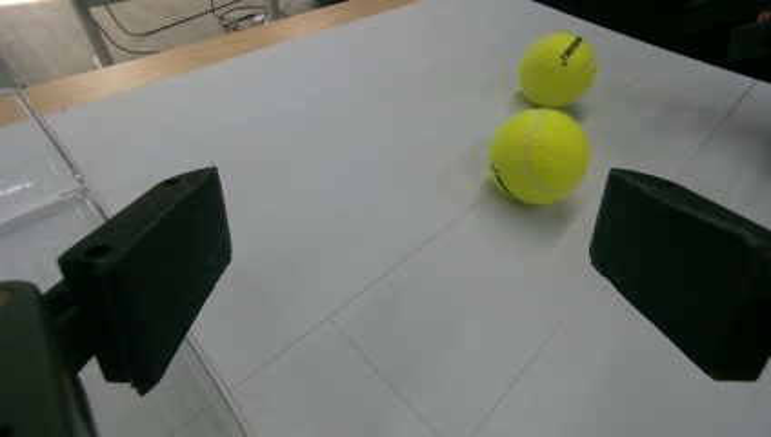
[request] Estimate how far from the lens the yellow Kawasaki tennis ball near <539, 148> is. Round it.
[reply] 0.25 m
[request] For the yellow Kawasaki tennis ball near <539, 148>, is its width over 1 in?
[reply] yes
